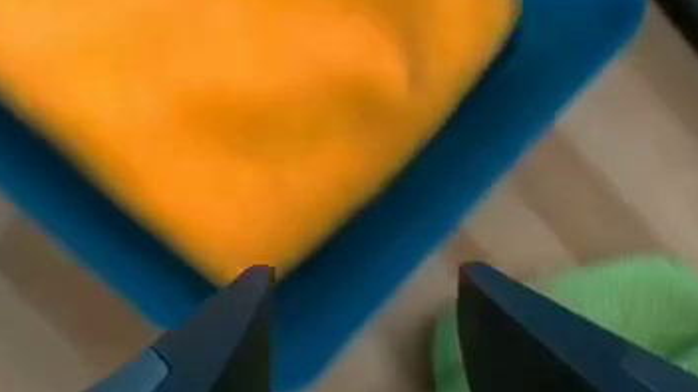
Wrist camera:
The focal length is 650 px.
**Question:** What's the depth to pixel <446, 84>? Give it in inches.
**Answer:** 8.7

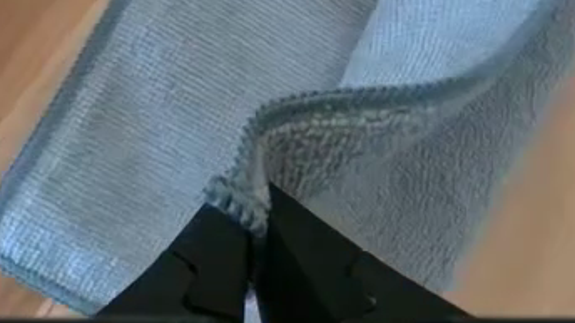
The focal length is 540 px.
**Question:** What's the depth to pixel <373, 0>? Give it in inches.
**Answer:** 7.7

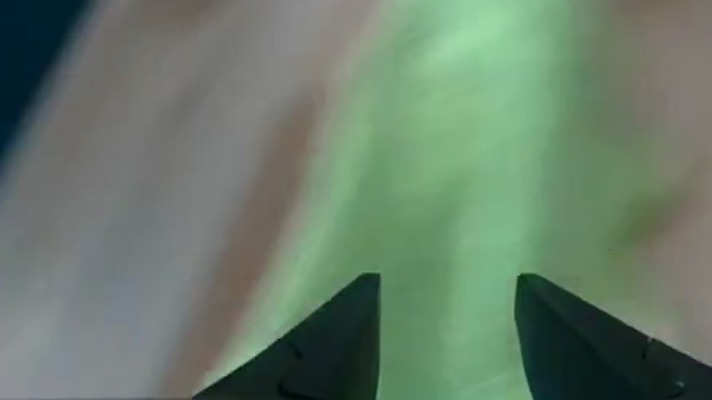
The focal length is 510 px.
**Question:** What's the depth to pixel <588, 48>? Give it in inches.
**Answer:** 8.2

